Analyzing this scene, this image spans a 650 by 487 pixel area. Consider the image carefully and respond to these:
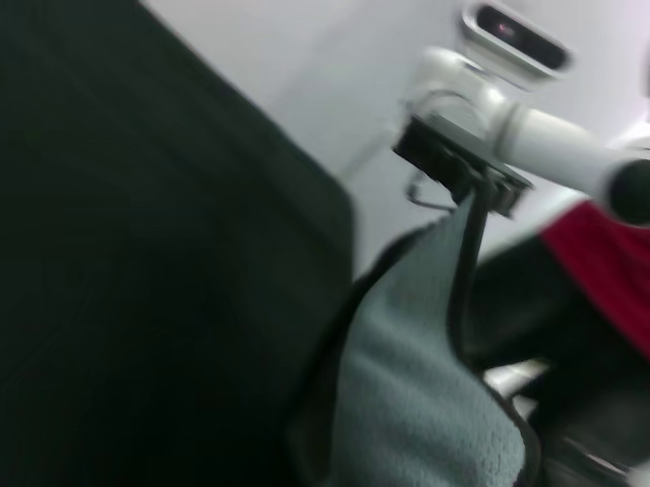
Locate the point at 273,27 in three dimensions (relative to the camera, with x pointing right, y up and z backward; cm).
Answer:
(-5.9, 29.2, -83.0)

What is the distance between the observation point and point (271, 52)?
0.848 meters

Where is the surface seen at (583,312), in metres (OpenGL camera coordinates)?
(0.389, -0.098, -0.916)

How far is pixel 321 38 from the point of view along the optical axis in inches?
33.55

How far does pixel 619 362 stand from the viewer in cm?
90.5

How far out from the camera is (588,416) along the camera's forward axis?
920 millimetres

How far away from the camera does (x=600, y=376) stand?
3.005 feet

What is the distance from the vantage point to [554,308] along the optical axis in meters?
0.921

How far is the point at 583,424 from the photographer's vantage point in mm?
922

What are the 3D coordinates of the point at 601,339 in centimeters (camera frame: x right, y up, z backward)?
(41.5, -13.7, -91.5)

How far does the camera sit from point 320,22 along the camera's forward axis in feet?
2.753

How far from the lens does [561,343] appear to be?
93.4 cm
